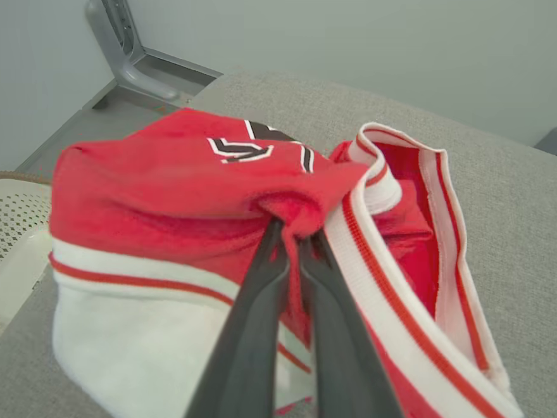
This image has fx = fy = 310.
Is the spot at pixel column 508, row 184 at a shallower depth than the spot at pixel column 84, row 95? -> yes
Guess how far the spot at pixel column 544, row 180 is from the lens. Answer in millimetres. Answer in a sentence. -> The camera is separated from the spot at pixel column 544, row 180 by 283 mm.
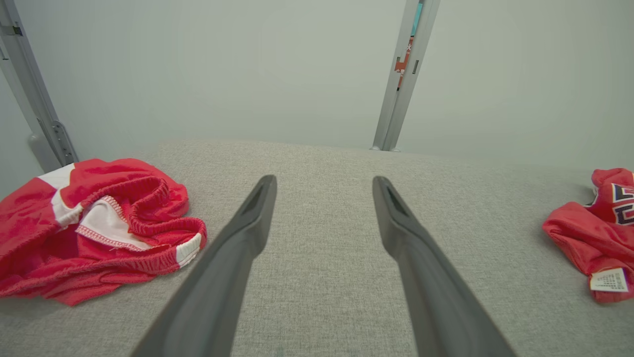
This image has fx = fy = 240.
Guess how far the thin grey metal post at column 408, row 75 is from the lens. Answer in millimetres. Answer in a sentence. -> The camera is separated from the thin grey metal post at column 408, row 75 by 642 mm.
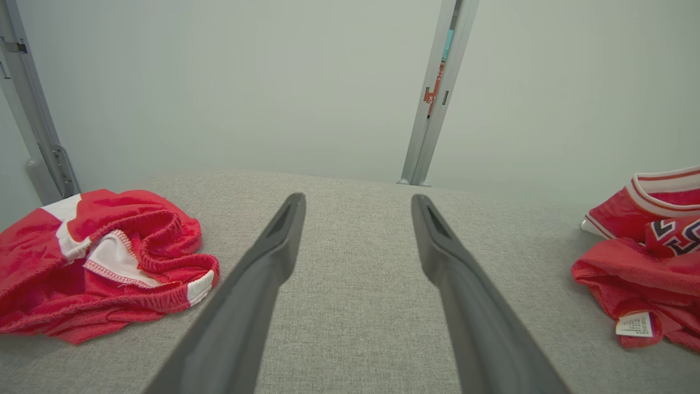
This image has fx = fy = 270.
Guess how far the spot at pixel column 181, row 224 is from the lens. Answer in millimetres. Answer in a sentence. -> The camera is separated from the spot at pixel column 181, row 224 by 256 mm.
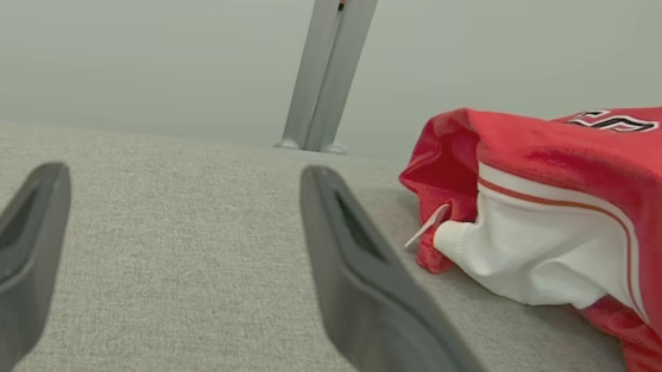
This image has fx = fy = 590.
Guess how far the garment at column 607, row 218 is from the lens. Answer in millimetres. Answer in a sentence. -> The camera is separated from the garment at column 607, row 218 by 323 mm.
